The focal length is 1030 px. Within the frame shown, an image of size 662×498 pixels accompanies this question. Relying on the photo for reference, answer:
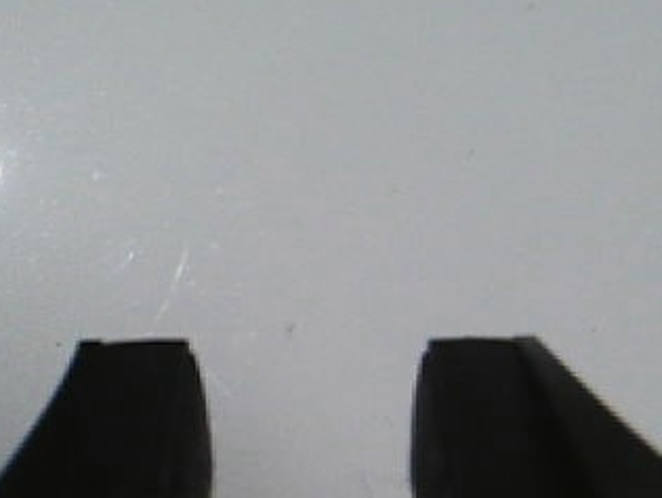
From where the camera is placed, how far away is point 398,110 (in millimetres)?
409

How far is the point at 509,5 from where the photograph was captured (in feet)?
1.45

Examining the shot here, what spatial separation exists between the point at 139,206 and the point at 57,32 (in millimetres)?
88

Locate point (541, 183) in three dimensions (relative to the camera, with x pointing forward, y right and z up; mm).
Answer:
(401, 81, 25)

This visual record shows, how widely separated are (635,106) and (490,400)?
1.131 ft

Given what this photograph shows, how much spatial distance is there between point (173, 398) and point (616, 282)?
0.31 meters

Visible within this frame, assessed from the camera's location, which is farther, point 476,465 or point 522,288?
point 522,288

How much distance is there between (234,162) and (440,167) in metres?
0.08

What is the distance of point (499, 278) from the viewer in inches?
14.96

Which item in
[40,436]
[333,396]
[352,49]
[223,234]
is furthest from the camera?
[352,49]

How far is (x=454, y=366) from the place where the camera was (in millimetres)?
111

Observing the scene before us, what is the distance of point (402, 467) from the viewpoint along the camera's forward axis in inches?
13.57

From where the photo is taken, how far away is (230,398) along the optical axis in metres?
0.35

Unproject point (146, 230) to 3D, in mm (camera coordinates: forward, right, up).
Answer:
(372, -67, 7)

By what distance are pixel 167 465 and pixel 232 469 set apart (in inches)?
9.96

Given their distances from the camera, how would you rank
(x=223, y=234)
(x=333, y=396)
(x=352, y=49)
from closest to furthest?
(x=333, y=396) → (x=223, y=234) → (x=352, y=49)

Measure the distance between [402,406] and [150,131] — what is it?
0.457ft

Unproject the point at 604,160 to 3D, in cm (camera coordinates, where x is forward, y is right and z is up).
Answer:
(41.0, 10.7, 3.5)

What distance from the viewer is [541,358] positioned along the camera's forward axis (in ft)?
0.36

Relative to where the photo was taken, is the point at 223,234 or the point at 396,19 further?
the point at 396,19

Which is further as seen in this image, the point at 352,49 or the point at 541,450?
the point at 352,49

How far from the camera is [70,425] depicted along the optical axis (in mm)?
96

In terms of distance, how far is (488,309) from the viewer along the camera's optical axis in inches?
14.71
